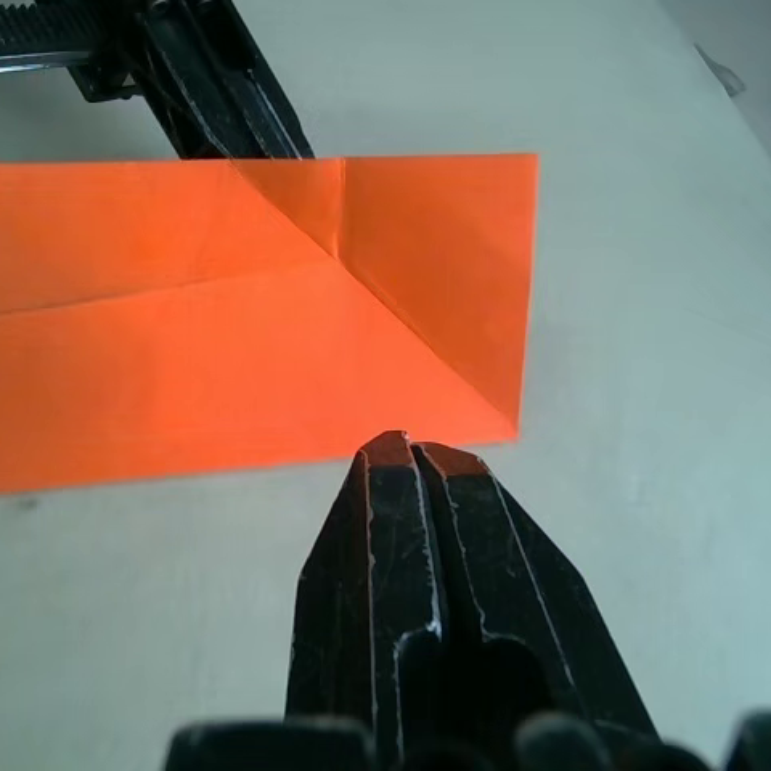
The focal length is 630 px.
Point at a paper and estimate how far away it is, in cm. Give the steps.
Pixel: (79, 322)
Edges: (196, 162), (199, 471)
Apparent size = sqrt((199 - 196)^2 + (471 - 162)^2) = 309 px
Actual size: about 7.1 cm
Distance from the camera = focal length * actual size / apparent size = 630 * 7.1 / 309 = 14.5 cm
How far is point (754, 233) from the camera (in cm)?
24.4
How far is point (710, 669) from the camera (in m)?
0.154
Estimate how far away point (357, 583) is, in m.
0.063
